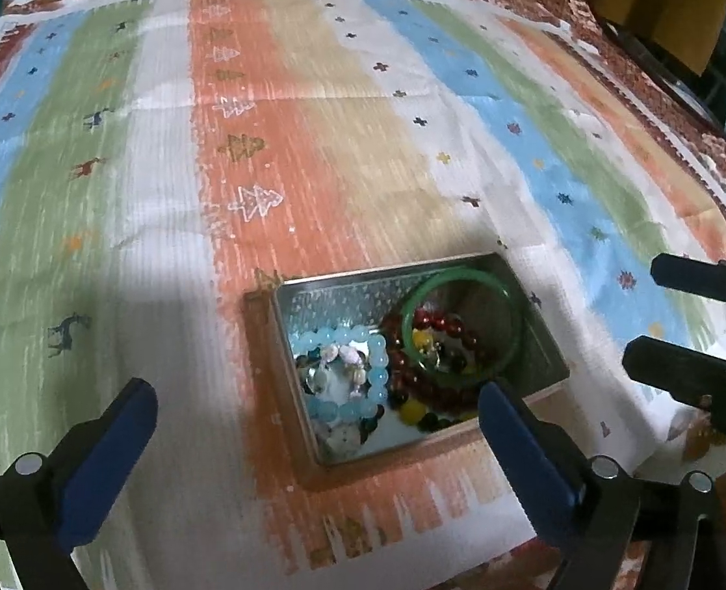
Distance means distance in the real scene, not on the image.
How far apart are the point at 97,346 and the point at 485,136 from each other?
0.43m

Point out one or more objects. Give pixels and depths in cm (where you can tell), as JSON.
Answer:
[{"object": "pale blue bead bracelet", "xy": [375, 364]}, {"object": "green bangle", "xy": [509, 299]}, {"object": "striped cloth", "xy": [116, 169], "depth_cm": 28.2}, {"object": "metal tin", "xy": [538, 319], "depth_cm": 21.2}]

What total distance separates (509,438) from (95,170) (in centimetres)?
35.4

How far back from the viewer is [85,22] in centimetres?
41.3

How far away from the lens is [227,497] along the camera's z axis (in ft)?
0.61

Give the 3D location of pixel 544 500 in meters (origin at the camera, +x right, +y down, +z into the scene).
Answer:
(0.041, 0.045, 0.073)

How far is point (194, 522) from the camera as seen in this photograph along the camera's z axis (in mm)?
172

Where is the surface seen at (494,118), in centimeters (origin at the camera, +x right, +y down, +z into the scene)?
(17.1, -21.7, 44.9)

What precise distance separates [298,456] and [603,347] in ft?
0.85

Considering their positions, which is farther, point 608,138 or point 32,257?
point 608,138

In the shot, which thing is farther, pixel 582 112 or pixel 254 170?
pixel 582 112

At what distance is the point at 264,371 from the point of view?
0.763 feet

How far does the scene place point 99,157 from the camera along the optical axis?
11.22 inches

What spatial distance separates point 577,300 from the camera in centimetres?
31.8

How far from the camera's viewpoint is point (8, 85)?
0.31m

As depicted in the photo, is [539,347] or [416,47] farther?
[416,47]

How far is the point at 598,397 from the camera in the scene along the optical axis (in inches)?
10.13

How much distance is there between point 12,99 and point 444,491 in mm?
599
